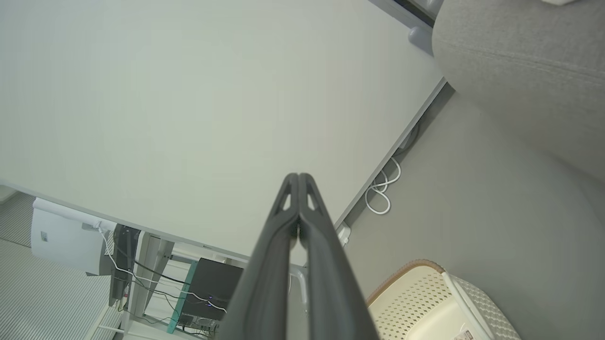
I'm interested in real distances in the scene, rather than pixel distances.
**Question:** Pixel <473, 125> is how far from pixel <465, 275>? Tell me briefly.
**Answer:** 38.4 cm or so.

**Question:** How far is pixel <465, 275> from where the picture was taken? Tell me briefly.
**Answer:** That's 48.9 cm.

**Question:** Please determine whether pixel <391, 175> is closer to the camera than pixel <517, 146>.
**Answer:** no

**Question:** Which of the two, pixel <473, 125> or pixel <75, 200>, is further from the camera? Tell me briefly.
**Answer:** Pixel <75, 200>, I'd say.

